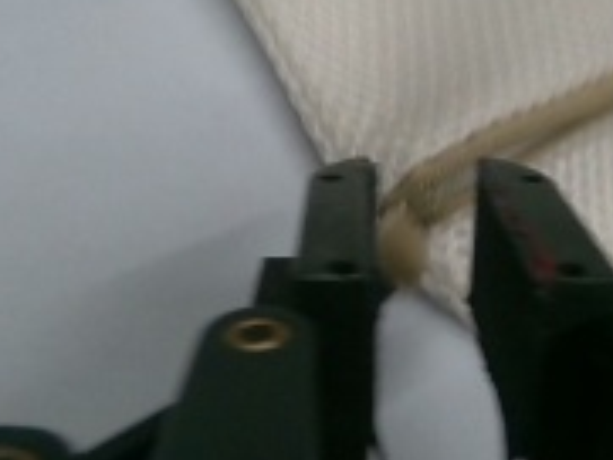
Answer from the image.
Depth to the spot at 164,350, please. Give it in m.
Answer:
Approximately 0.128 meters
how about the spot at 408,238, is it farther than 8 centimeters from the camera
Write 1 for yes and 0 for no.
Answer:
1
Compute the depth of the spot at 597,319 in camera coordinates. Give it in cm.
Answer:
Approximately 7.3 centimeters
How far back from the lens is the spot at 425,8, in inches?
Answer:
Approximately 6.7 inches
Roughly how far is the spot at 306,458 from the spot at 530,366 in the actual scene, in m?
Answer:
Approximately 0.030 meters
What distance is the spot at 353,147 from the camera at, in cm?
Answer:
Approximately 14.3 centimeters
